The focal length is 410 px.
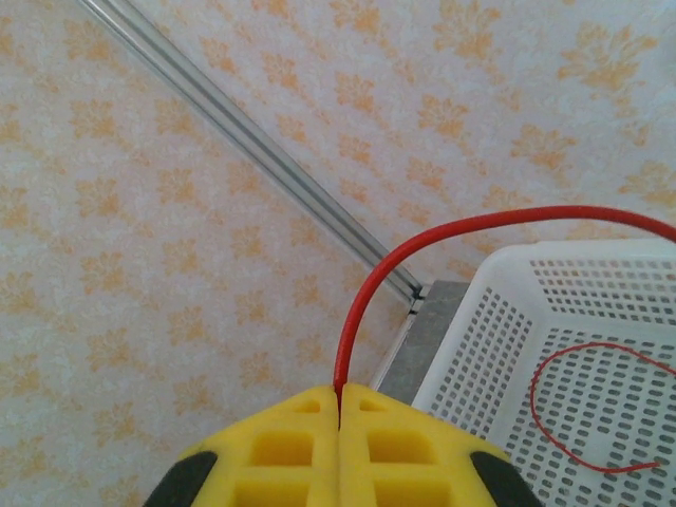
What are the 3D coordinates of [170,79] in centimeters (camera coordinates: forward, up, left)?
(52.9, 22.0, 22.2)

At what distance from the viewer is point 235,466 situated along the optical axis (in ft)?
0.20

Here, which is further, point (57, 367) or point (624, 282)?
point (57, 367)

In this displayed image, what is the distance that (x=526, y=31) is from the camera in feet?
0.92

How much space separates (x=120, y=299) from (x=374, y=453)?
0.53m

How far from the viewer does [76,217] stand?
48.7 centimetres

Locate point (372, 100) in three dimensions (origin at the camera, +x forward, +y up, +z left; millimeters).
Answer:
(420, 152, -31)

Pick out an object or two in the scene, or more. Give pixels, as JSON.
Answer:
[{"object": "red cable", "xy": [423, 237]}]

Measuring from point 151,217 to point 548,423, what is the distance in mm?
523

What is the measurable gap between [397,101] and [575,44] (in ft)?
0.54

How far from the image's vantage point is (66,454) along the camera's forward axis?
482mm

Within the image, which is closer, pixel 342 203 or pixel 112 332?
pixel 112 332

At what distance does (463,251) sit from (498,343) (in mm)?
149

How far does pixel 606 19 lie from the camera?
9.86 inches

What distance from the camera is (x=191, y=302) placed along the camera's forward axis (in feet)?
1.84

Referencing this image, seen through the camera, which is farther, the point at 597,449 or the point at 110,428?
the point at 110,428

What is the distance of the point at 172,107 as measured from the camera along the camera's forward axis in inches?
21.44

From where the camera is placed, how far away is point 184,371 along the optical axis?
556 mm
